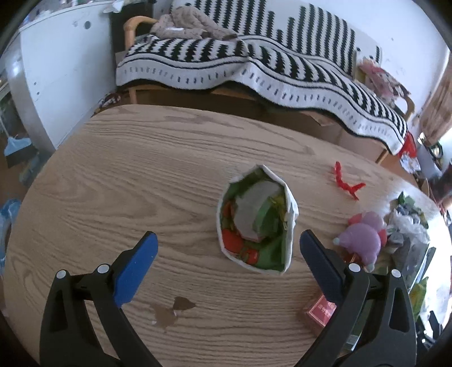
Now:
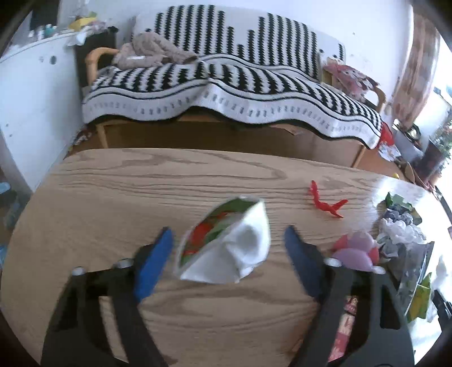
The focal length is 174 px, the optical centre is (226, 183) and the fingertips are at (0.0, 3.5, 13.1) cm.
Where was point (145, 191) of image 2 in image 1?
[187, 143]
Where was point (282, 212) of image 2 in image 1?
[308, 182]
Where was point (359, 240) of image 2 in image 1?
[371, 219]
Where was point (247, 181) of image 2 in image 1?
[280, 150]
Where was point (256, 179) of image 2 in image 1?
[288, 150]
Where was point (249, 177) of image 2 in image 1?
[282, 147]
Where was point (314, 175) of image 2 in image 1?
[339, 159]
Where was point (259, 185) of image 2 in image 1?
[290, 155]
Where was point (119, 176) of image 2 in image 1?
[161, 129]
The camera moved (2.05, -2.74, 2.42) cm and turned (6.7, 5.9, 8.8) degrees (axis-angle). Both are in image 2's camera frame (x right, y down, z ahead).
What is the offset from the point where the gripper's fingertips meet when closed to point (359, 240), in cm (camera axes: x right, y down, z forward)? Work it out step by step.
Match in image 1: (371, 219)
Lens distortion: too large to triangulate
Depth ≈ 14.2 cm
Right of the camera ≈ 14.6 cm
Down from the camera ≈ 6.3 cm
Offset = (right, down, depth) − fingertips = (14.6, 6.3, 14.2) − (0.0, 3.5, 13.1) = (14.6, 2.8, 1.1) cm
Would the fingertips close on that exact spot? no
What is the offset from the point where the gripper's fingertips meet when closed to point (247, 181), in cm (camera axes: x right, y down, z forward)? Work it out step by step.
Match in image 1: (280, 150)
Lens distortion: too large to triangulate
Depth ≈ 24.1 cm
Right of the camera = (x − centre x) × depth ÷ focal length = (247 − 226) × 24.1 ÷ 174 = 2.9 cm
Down from the camera = (y − centre y) × depth ÷ focal length = (181 − 183) × 24.1 ÷ 174 = -0.3 cm
Offset = (right, down, depth) − fingertips = (2.9, -0.3, 24.1) − (0.0, 3.5, 13.1) = (2.9, -3.8, 11.0) cm
Would the fingertips close on that exact spot? no
